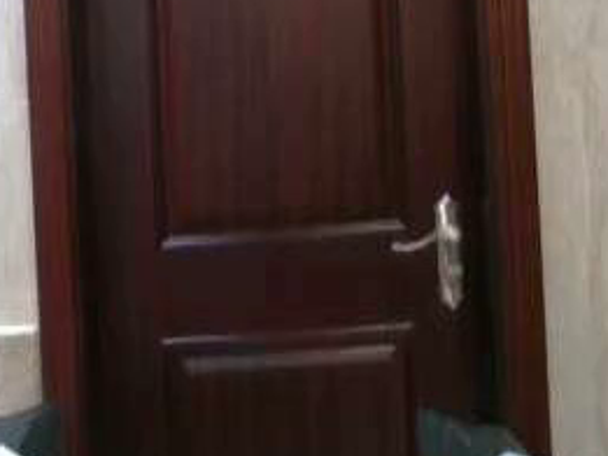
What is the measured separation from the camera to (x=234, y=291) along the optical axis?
4.466ft

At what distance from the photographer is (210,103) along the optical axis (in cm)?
135.0

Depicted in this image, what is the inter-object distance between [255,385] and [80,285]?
336 millimetres

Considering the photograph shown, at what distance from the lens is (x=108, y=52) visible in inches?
52.83

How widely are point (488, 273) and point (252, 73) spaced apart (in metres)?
0.475

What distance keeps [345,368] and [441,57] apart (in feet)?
1.438

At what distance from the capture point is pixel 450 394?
1.369 meters

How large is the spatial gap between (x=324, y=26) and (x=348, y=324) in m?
0.394

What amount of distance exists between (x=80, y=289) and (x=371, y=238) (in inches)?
19.94

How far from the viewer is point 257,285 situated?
4.467ft

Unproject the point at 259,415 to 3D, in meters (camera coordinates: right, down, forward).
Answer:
(-0.083, 0.247, 1.369)

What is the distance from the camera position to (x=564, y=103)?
1266 millimetres

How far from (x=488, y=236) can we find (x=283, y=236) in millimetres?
340

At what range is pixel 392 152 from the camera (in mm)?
1358

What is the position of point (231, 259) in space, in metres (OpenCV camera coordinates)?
(-0.132, 0.040, 1.359)

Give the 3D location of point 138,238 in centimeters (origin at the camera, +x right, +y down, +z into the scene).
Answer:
(-30.0, 1.3, 135.3)

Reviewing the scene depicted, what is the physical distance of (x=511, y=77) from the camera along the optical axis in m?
1.244

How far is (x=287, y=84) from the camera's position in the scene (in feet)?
4.436
